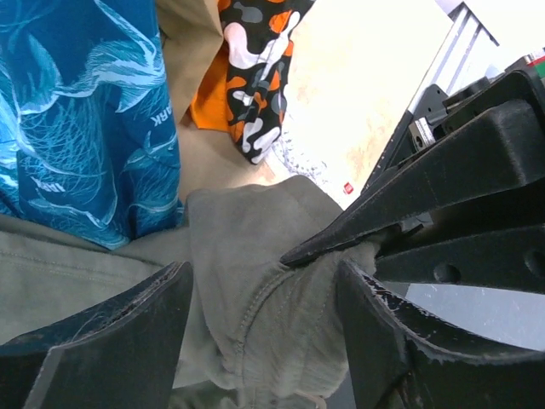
**does the spot at <484, 282> sit closer to the lens than the spot at <444, 389> does
Return a boolean.**
False

**is the spot at <54, 273> nearer to camera compared to the spot at <76, 187>
Return a boolean.**
False

**Say how far the spot at <134, 168> is from the spot at <230, 295>. Give it in mm. A rough figure will do.**
116 mm

**What's the depth of the spot at <134, 168> in this frame (mm)? A rough figure will do.**
239 mm

**What is the depth value of the spot at <230, 295> (mm)? A rough figure will do.**
174 mm

**Estimate how far from the lens the spot at <352, 315> is. Give it in mm. A rough figure will do.**
116 mm

